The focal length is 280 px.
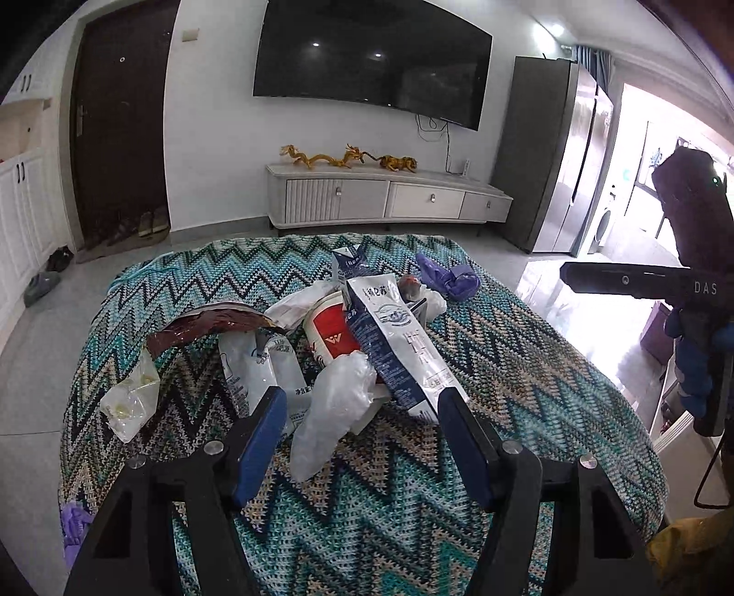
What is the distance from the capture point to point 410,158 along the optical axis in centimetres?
153.8

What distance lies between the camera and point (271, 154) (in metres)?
1.284

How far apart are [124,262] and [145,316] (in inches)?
58.63

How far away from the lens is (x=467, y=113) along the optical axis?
149.5 centimetres

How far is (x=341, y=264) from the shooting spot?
30.3cm

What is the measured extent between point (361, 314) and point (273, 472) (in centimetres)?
13.1

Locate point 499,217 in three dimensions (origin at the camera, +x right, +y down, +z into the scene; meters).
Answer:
(1.090, -0.815, 1.958)

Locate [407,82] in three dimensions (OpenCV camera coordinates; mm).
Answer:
(271, -1426, 1236)

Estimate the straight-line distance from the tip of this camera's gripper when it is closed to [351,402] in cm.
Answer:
2.7

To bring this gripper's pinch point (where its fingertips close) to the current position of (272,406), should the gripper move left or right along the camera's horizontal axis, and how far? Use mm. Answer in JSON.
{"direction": "left", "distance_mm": 34}

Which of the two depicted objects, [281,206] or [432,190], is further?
[432,190]

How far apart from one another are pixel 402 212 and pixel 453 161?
733 mm

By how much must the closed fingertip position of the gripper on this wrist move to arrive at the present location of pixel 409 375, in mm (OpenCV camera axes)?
(32, 3, 58)

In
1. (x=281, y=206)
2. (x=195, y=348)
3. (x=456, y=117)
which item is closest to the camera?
(x=195, y=348)

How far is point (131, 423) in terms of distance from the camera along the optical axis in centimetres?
13.7

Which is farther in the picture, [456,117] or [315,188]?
[456,117]

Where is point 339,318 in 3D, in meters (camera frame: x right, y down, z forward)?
(-0.020, -0.001, 0.246)

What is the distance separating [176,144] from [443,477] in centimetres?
166.9

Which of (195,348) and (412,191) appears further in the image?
(412,191)

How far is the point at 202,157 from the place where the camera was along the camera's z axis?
1127mm

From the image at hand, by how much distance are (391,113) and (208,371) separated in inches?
69.87

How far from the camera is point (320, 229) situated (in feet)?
5.207

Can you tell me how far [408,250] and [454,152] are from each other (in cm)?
181.5

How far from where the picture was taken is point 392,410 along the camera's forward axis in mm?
222

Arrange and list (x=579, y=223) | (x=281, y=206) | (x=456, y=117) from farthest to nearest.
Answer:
(x=579, y=223)
(x=456, y=117)
(x=281, y=206)

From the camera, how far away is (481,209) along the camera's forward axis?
1829 millimetres

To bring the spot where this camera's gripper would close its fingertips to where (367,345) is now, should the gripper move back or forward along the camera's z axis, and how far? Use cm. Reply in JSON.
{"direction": "forward", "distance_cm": 6.7}
